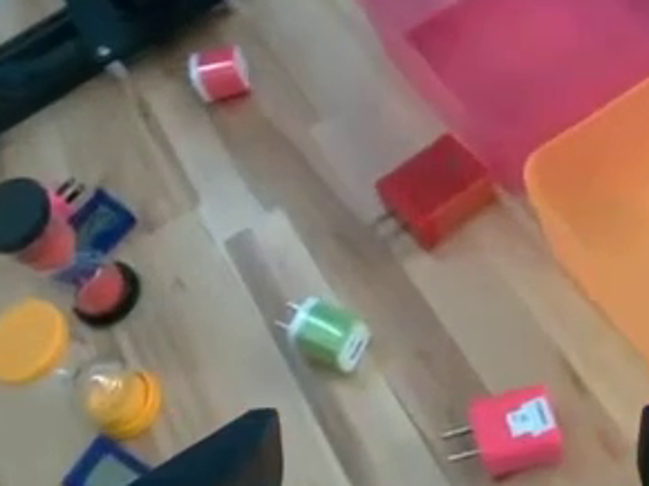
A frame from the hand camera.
The red plug block at x=433, y=193 less wide than 7.5 centimetres? Yes or no? -> yes
How far is it from the pink tray at x=522, y=30 over to the red plug block at x=433, y=193 in centimeters? Just the number. -> 16.0
In this image, which is closer: the red plug block at x=433, y=193 or the pink tray? -> red plug block
